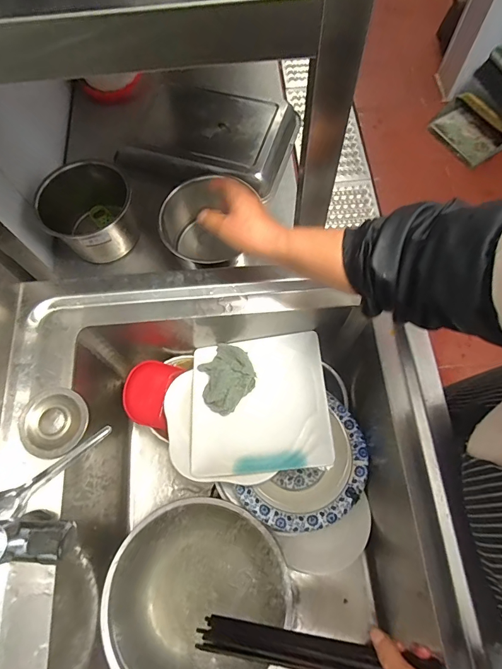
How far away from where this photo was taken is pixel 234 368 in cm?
61.0

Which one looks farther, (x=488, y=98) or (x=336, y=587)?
(x=488, y=98)

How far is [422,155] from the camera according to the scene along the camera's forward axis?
1.589 metres

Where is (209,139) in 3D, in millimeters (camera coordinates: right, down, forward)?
(-82, -384, 759)

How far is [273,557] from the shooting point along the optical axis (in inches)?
21.80

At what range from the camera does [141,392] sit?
0.642 metres

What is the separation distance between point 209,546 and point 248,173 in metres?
0.642

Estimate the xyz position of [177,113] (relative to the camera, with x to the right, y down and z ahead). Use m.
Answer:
(-0.148, -0.446, 0.779)

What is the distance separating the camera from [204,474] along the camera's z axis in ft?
1.870

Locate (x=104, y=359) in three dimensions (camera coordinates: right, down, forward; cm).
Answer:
(-23.9, 4.1, 62.8)

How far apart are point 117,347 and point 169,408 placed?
0.131 m

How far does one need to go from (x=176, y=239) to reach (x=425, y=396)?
0.464 meters

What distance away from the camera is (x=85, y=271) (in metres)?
0.716

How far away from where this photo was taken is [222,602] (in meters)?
0.535

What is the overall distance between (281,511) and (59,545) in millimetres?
311

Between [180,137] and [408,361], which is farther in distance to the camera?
[180,137]

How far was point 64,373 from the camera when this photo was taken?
508mm

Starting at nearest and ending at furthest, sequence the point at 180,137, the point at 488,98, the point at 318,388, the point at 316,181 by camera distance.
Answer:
the point at 316,181
the point at 318,388
the point at 180,137
the point at 488,98

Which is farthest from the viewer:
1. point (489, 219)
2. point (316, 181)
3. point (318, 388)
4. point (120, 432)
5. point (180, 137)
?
point (180, 137)

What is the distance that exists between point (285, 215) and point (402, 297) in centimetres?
45.8

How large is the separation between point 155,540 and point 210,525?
3.37 inches

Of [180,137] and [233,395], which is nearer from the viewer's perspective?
[233,395]

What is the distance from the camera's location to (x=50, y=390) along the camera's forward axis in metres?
0.486
